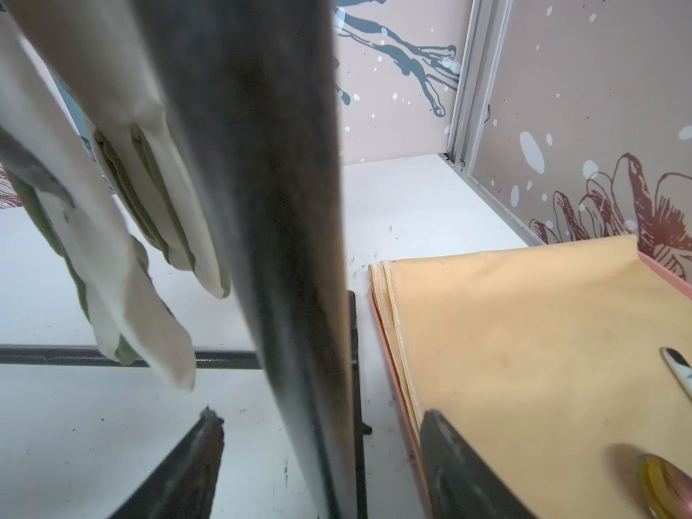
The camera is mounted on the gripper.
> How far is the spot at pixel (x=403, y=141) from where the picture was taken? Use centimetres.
56.2 centimetres
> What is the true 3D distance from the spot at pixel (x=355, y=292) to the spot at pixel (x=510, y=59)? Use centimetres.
39.6 centimetres
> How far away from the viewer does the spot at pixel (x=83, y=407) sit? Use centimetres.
20.9 centimetres
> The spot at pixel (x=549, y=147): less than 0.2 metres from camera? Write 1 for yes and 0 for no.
0
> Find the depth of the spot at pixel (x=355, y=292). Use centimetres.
29.6 centimetres
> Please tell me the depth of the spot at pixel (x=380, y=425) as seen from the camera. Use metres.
0.203 metres
